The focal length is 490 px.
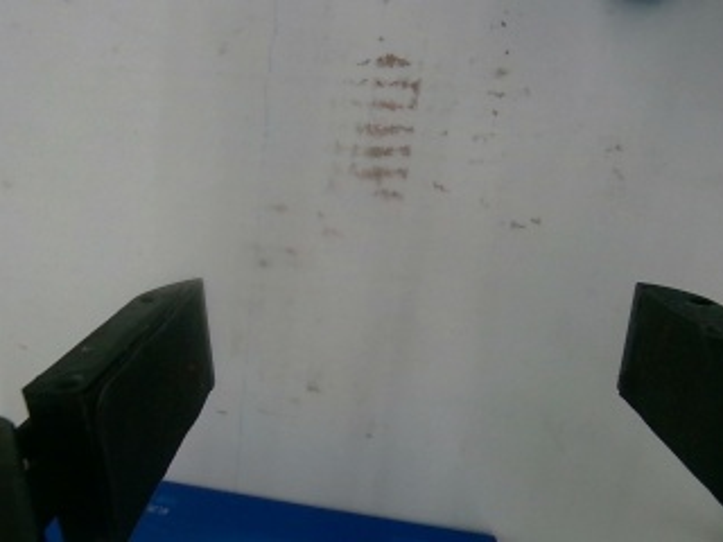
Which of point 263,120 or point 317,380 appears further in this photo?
point 317,380

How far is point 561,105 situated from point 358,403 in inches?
7.54

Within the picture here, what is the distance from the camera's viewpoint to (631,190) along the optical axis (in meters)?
0.245

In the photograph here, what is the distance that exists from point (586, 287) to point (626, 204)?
47 millimetres

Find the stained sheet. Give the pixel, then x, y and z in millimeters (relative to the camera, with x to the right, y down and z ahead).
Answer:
[396,281], at (19, 5, 266)

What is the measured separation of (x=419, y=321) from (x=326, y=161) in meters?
0.099

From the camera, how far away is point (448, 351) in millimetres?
269

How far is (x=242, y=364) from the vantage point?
0.932 feet

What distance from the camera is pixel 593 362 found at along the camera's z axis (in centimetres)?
26.2

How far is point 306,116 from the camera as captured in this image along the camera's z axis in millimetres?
256

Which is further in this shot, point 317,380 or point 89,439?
point 317,380

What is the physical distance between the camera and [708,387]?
0.069 m

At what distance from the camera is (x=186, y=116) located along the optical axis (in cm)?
26.3

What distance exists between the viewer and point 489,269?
25.9 centimetres

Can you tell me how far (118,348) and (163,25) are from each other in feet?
0.799

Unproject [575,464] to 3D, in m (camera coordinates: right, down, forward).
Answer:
(0.120, 0.109, 0.273)

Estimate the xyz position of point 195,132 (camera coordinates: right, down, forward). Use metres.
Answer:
(-0.089, -0.075, 0.264)
